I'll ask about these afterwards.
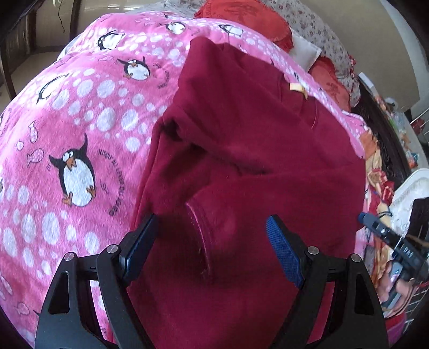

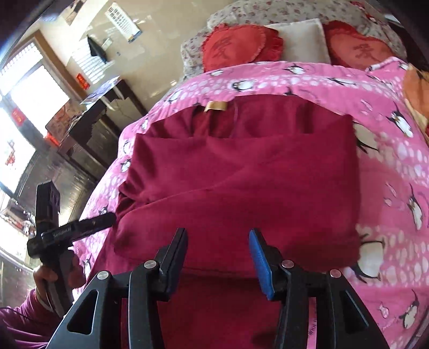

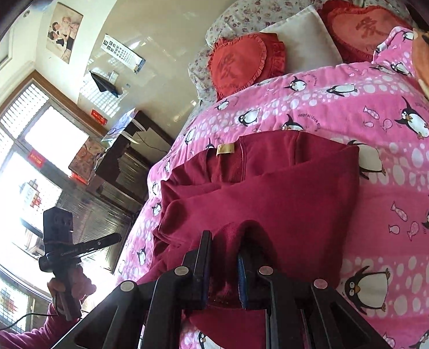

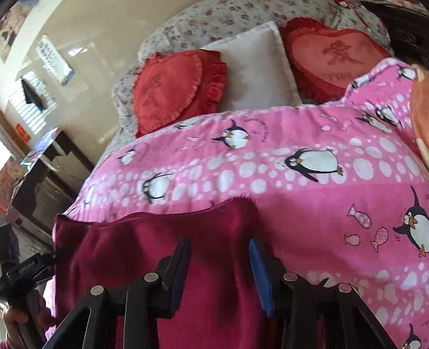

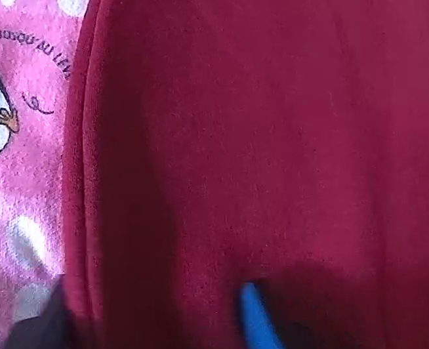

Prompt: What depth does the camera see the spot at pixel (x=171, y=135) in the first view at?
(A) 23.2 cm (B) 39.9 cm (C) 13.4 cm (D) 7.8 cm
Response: C

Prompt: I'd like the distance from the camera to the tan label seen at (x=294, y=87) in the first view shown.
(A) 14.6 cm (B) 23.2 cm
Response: B

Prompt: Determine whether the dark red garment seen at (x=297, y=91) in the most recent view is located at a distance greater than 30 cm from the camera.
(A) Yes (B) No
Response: B

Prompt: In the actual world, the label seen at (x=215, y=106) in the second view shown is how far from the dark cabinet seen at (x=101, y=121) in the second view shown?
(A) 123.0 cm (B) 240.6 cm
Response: B

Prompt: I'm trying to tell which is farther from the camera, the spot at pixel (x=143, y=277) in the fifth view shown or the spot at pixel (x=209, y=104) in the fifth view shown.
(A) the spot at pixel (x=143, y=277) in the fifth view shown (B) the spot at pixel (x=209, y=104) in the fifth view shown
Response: B

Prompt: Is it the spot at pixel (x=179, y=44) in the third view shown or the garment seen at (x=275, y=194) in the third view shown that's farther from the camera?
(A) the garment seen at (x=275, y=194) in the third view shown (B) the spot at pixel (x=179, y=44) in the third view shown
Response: B

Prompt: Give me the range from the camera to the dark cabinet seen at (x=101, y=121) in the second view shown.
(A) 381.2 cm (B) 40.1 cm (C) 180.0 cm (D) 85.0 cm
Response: C

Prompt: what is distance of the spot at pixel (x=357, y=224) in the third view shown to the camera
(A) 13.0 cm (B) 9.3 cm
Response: A

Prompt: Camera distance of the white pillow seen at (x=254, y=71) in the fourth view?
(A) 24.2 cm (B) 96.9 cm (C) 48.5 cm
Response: C

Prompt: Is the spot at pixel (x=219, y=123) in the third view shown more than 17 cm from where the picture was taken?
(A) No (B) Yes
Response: B

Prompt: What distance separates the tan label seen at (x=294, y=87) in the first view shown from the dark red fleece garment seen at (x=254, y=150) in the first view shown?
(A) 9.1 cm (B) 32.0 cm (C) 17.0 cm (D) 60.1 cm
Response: C

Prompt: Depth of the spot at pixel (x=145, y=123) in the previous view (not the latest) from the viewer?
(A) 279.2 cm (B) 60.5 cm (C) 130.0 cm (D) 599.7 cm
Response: B

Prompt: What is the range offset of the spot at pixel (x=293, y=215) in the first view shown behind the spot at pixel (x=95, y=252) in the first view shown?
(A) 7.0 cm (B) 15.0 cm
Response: A

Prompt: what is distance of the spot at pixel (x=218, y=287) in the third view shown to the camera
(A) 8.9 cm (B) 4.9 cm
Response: A

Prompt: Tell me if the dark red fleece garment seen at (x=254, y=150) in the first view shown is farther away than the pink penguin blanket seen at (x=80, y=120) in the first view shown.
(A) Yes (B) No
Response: A

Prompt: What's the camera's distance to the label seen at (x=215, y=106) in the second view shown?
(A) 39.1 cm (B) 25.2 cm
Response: B

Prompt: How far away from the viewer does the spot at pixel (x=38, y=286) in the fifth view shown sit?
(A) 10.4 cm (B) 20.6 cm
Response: A

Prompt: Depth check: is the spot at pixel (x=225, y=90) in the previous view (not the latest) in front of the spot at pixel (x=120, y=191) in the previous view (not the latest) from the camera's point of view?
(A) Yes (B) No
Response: B

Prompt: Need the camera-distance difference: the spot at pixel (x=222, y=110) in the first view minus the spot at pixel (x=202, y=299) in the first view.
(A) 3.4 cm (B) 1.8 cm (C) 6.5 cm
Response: C

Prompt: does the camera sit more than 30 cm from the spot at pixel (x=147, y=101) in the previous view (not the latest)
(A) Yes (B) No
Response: A

